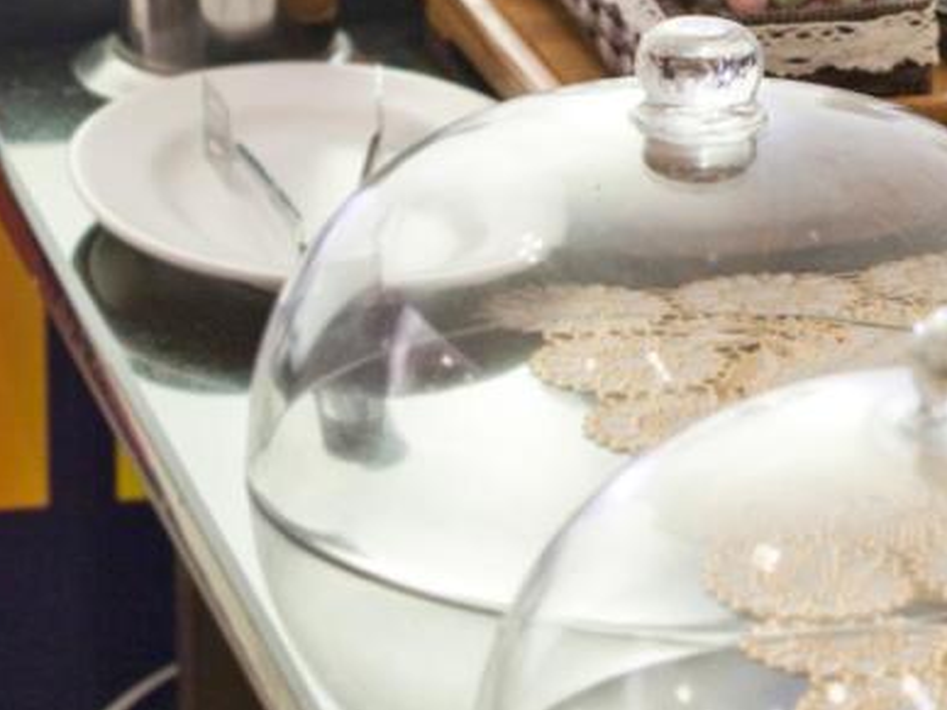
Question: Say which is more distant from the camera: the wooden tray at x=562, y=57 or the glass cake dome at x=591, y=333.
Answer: The wooden tray is farther.

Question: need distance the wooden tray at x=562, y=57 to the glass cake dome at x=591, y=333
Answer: They're about 15.7 inches apart.

